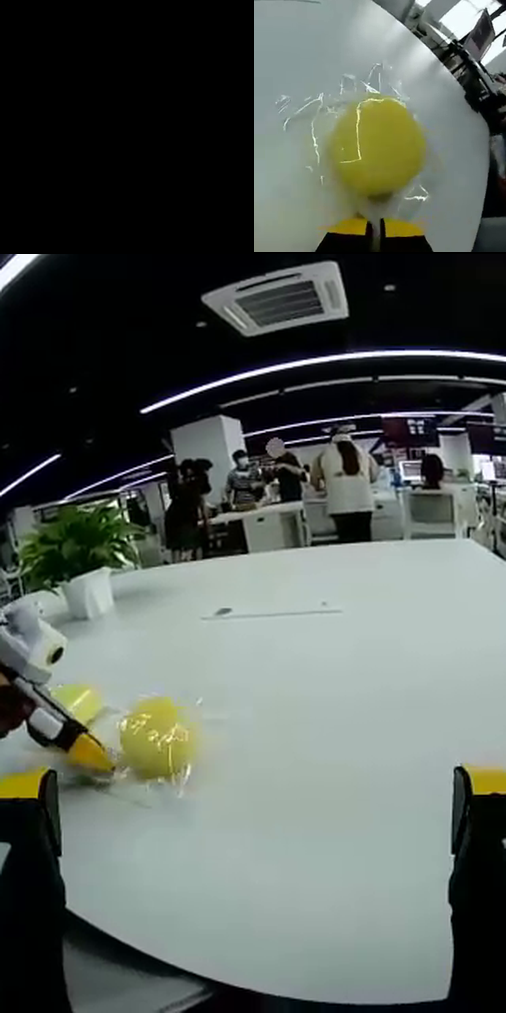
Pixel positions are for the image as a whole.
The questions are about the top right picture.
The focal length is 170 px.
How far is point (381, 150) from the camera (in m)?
0.119
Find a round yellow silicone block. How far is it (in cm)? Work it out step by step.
Position in the image: (378, 146)
Edge pixels: (349, 109), (404, 186)
Apparent size = sqrt((404 - 349)**2 + (186 - 109)**2) = 95 px
Real size ~ 7.1 cm
Distance from the camera = focal length * real size / apparent size = 170 * 7.1 / 95 = 12.7 cm
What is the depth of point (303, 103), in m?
0.147
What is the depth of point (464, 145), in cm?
31.6
